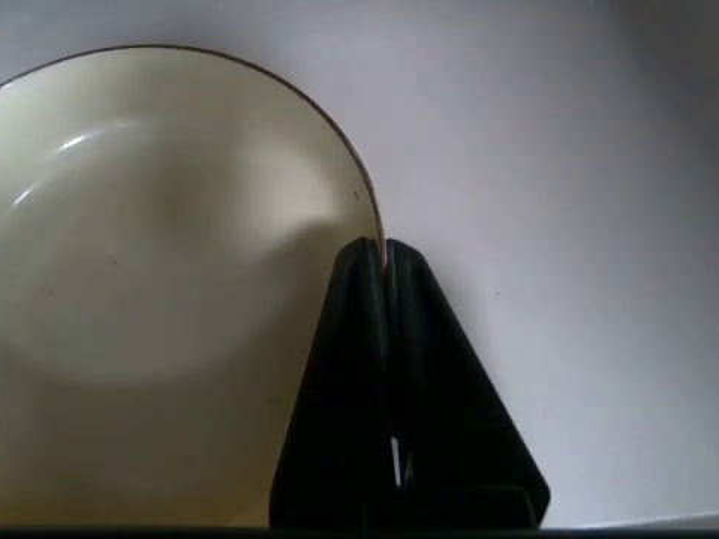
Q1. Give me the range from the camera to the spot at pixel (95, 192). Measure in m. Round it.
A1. Maybe 0.16 m.

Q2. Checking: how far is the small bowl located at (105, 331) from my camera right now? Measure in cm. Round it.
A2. Its depth is about 15 cm.

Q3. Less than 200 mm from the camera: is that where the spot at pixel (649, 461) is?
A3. Yes.

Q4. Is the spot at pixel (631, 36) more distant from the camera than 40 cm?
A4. No.

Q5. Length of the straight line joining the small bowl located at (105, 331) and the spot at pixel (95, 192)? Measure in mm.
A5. 46 mm

